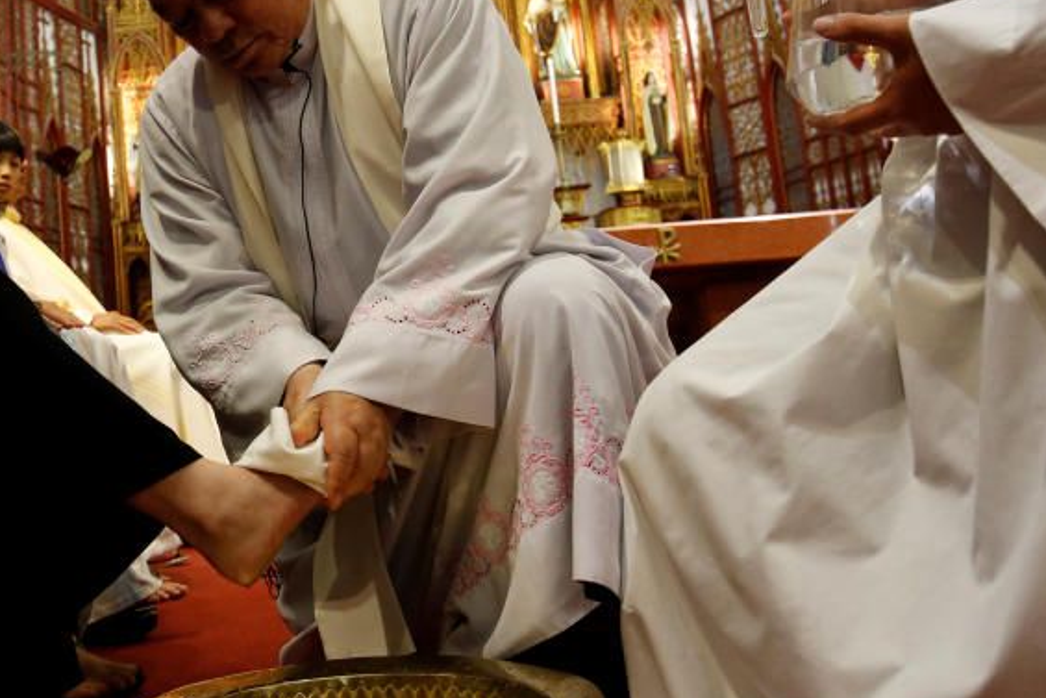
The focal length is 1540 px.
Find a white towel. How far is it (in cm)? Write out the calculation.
Position in the image: (339, 554)
Opposite edges: (273, 411), (387, 656)
Size in the image = sqrt((387 - 273)^2 + (656 - 411)^2) = 270 px
Actual size ≈ 29.0 cm
Distance from the camera = focal length * actual size / size in the image = 1540 * 29.0 / 270 = 165.4 cm
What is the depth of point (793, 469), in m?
1.263
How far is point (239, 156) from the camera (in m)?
1.875
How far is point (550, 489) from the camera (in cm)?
153.0
